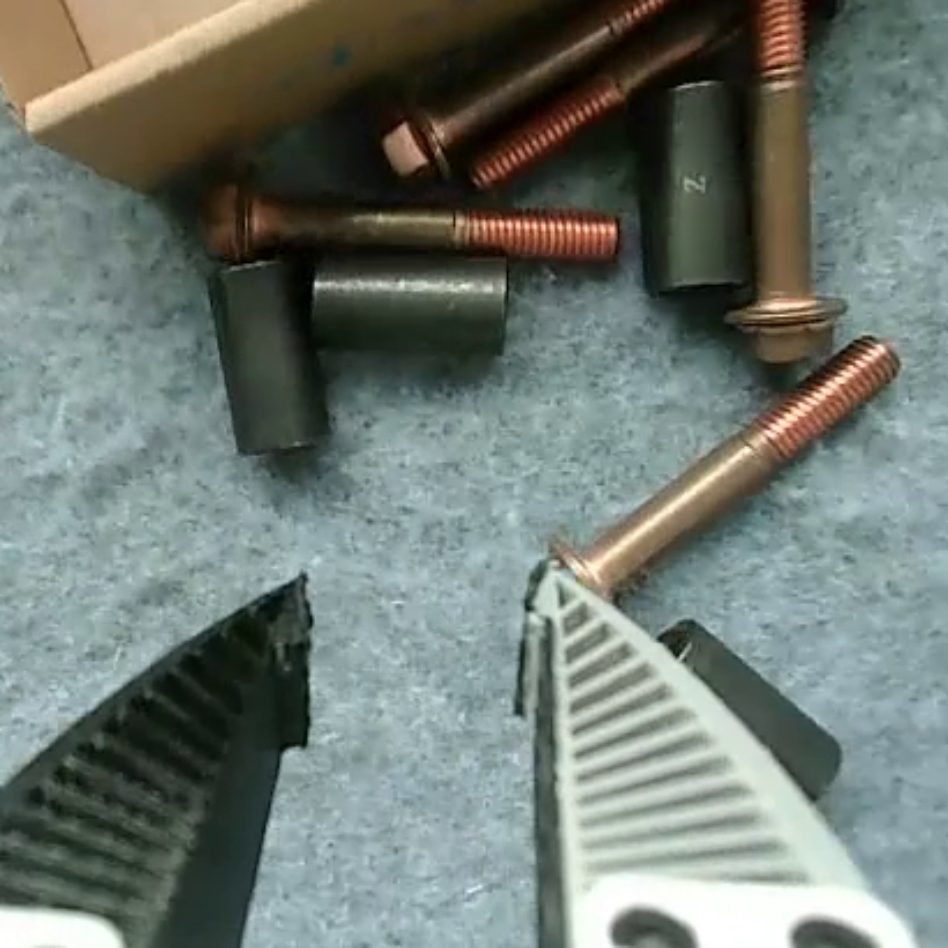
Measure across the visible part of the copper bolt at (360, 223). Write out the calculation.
True size ≈ 7.3 cm
Opposite edges: (206, 223), (618, 223)
Size in the image = 618 - 206 = 412 px
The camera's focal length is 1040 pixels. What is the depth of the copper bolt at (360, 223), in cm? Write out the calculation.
Depth = focal length * true size / size in the image = 1040 * 7.3 / 412 = 18.4 cm
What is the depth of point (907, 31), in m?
0.184
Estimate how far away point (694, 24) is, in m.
0.183
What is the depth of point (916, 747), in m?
0.192
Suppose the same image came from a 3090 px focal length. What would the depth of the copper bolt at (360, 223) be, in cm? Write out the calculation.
Depth = focal length * true size / size in the image = 3090 * 7.3 / 412 = 54.8 cm
